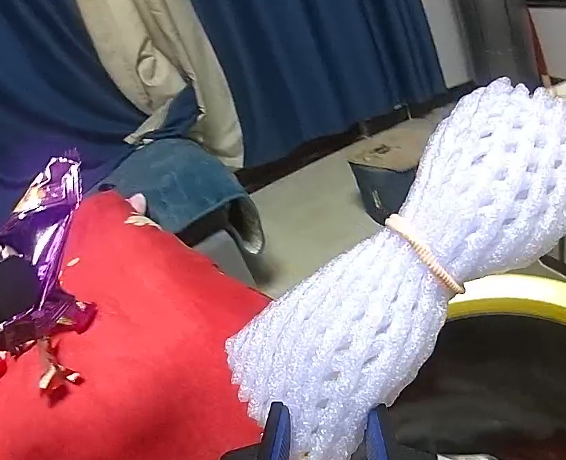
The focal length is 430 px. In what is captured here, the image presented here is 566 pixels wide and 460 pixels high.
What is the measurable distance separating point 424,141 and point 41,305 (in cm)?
135.1

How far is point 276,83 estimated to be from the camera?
193.4 centimetres

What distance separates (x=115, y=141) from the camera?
1.743m

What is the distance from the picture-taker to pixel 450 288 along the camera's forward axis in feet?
0.355

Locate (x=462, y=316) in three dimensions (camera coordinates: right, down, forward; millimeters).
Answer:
(137, 63, 300)

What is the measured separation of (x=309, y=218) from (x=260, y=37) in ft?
2.934

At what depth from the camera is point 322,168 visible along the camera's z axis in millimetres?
2062

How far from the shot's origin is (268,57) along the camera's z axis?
1.875m

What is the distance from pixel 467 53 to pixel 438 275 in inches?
97.77

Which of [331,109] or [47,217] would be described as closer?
[47,217]

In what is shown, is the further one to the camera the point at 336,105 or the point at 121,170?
the point at 336,105

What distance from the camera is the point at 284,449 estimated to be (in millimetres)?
92

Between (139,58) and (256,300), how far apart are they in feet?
5.255

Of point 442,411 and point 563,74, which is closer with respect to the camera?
point 442,411

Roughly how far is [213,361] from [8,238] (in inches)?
6.13

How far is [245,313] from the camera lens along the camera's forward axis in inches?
11.74

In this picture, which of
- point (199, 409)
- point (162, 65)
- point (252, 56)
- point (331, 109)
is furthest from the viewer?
point (331, 109)

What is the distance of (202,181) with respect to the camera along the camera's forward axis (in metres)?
1.111

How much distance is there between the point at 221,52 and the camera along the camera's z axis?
183.1 cm

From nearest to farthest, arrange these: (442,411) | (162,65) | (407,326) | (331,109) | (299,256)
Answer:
(407,326), (442,411), (299,256), (162,65), (331,109)

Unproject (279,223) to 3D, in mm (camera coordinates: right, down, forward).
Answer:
(-16, -29, 1736)

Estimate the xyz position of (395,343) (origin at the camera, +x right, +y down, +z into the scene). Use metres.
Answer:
(0.029, 0.029, 0.103)

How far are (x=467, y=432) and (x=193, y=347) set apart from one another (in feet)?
0.917
